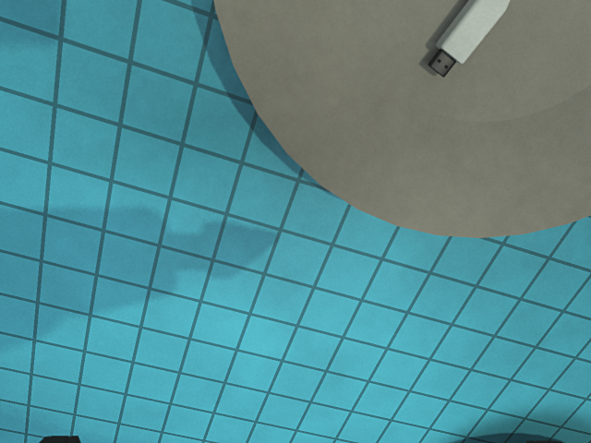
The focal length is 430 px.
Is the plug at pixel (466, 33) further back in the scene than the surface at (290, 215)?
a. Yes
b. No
b
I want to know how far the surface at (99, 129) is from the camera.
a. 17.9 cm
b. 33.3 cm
a
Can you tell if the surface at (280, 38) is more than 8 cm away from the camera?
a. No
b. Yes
b
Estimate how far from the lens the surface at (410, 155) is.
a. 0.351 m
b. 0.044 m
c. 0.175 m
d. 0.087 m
c
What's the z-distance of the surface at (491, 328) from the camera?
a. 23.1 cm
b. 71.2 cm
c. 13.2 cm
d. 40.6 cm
a
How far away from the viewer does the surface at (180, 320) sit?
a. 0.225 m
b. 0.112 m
a
